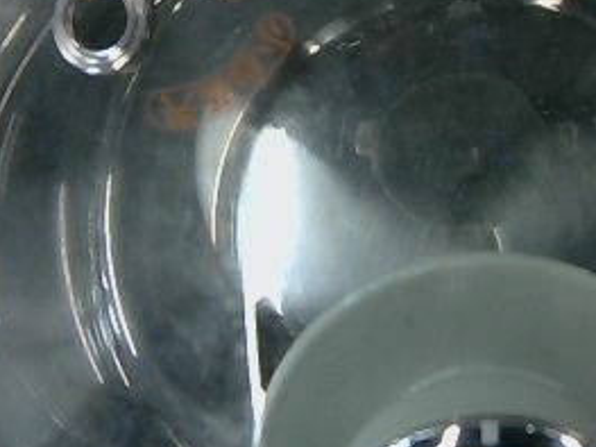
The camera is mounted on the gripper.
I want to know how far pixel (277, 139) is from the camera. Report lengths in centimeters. 26.8 cm.
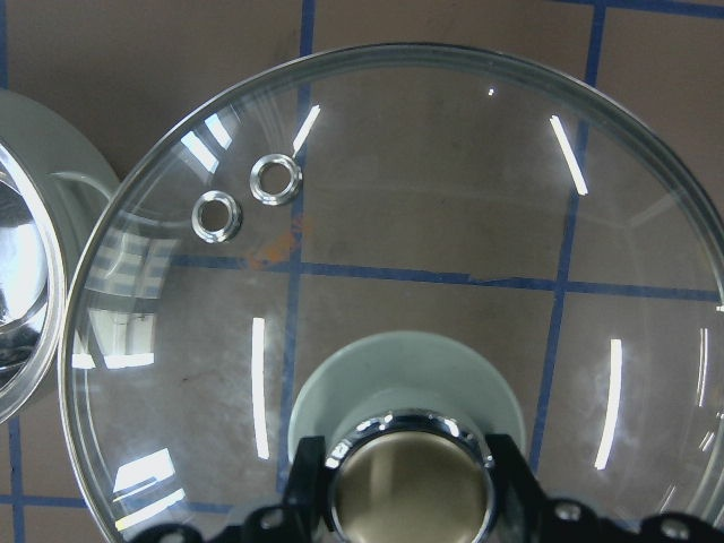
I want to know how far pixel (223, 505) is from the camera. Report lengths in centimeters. 22.4 cm.
